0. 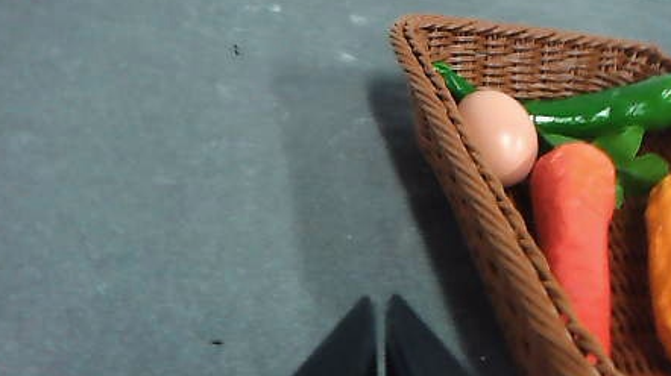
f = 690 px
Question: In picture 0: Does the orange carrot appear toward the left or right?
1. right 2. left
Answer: 1

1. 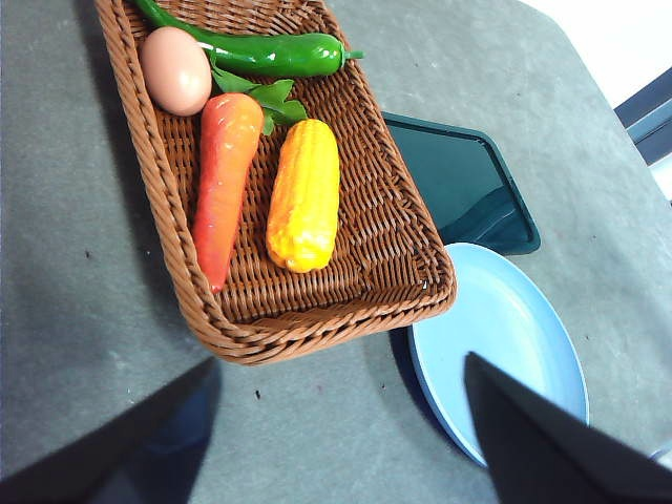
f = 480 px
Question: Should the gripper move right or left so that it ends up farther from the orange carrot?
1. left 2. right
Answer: 2

